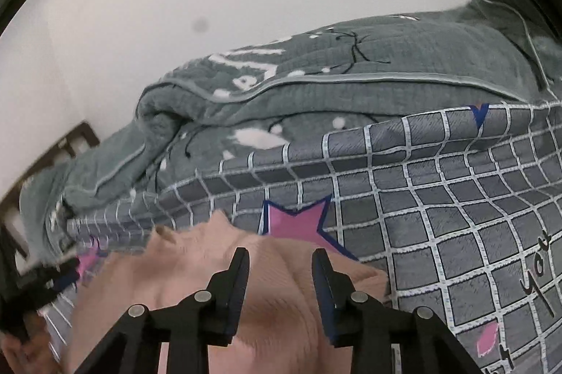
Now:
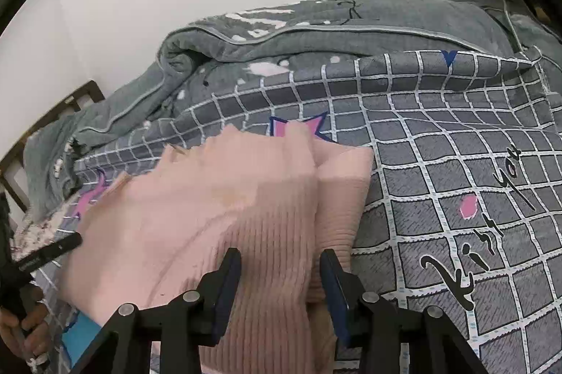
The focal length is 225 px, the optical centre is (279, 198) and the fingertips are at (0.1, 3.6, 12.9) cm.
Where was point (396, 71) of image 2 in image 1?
[416, 142]
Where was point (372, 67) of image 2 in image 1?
[387, 139]
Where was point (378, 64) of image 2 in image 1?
[395, 134]
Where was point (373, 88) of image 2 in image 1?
[387, 161]
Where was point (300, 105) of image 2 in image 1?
[298, 184]
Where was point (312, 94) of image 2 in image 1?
[312, 172]
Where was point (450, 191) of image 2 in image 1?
[471, 321]
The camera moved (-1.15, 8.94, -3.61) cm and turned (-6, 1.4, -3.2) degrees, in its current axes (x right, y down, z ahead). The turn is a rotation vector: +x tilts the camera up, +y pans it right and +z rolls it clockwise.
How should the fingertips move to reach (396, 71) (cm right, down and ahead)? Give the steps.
In image 1: (416, 142)
Lens distortion: too large to triangulate
Depth ≈ 21.7 cm
Right of the camera ≈ 14.4 cm
Down from the camera ≈ -15.6 cm
Offset = (right, down, depth) - fingertips = (14.4, -15.6, 21.7) - (0.1, 3.6, 12.9) = (14.3, -19.2, 8.8) cm
Is that point where the fingertips would close? no
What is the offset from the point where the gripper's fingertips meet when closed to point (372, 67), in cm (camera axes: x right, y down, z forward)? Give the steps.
In image 1: (387, 139)
Lens distortion: too large to triangulate
Depth ≈ 22.4 cm
Right of the camera ≈ 11.3 cm
Down from the camera ≈ -16.0 cm
Offset = (right, down, depth) - fingertips = (11.3, -16.0, 22.4) - (0.1, 3.6, 12.9) = (11.2, -19.6, 9.5) cm
Is that point where the fingertips would close? no
